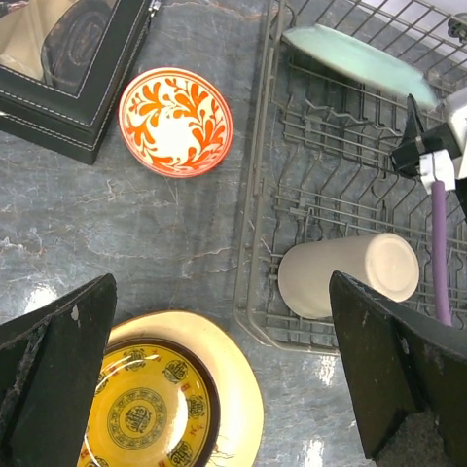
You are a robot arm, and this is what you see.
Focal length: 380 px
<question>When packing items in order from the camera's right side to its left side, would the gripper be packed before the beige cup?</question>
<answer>no</answer>
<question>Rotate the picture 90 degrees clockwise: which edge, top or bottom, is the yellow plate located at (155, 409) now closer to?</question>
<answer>top</answer>
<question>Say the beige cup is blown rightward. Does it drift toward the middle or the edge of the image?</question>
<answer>the edge</answer>
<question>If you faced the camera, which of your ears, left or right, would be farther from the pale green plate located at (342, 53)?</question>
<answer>right</answer>
